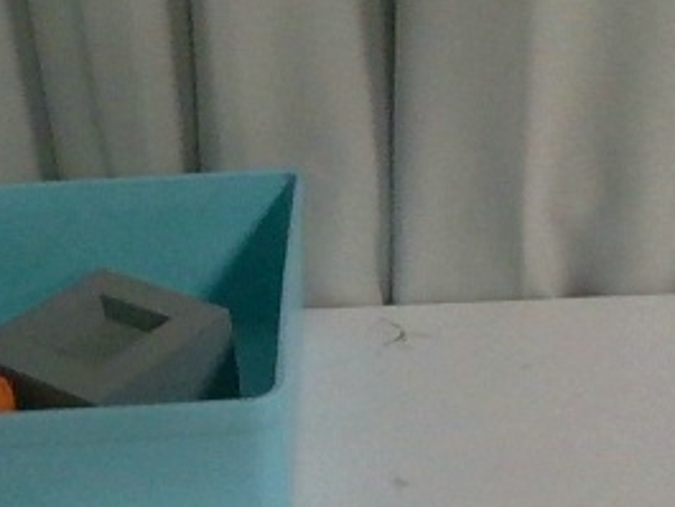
The depth of the spot at (648,108) is 58.5 cm.
Relative to the camera, the spot at (587,179) sits at a depth of 60.9 cm.
From the spot at (411,105) to the spot at (648,108) it is 13.8 cm.
The picture puts the spot at (197,115) at a depth of 59.4 cm.
